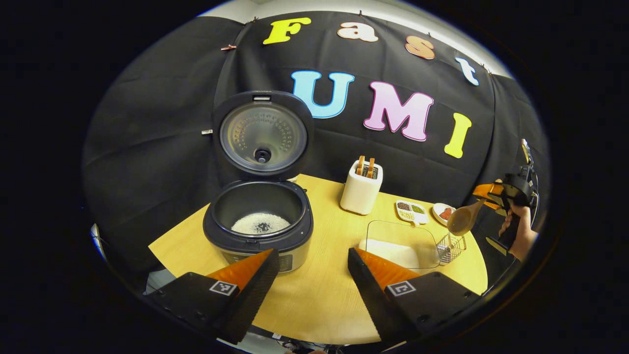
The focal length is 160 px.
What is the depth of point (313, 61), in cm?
60.4
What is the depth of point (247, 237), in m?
0.23
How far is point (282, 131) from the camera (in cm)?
32.8
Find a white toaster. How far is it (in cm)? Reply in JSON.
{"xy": [361, 188], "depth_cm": 50.2}
